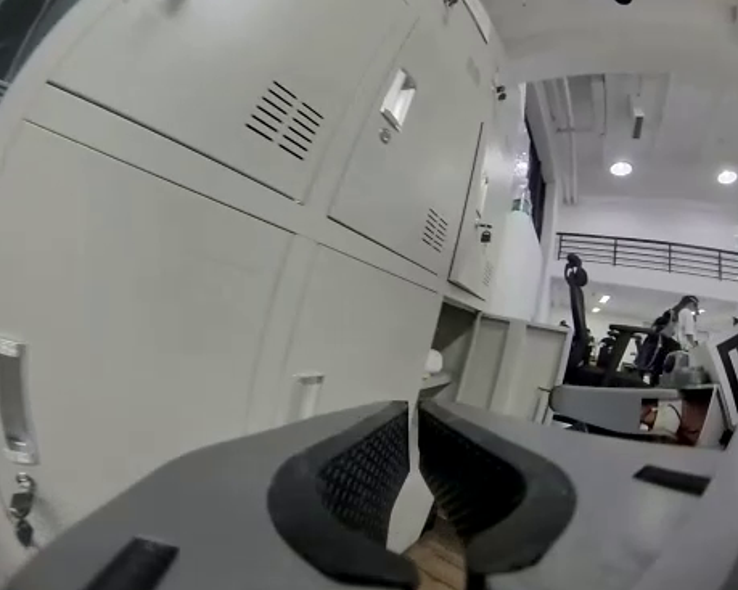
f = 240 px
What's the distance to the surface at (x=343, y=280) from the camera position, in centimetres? That's 29.4 centimetres.
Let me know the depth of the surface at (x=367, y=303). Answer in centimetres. That's 32.7 centimetres.
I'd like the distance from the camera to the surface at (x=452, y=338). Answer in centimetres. Estimated at 72.4 centimetres.
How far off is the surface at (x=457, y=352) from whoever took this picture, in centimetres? 70.3 centimetres or so.
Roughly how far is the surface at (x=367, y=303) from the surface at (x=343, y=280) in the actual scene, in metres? Estimated: 0.052 metres.
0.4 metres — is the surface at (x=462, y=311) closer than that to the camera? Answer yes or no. no
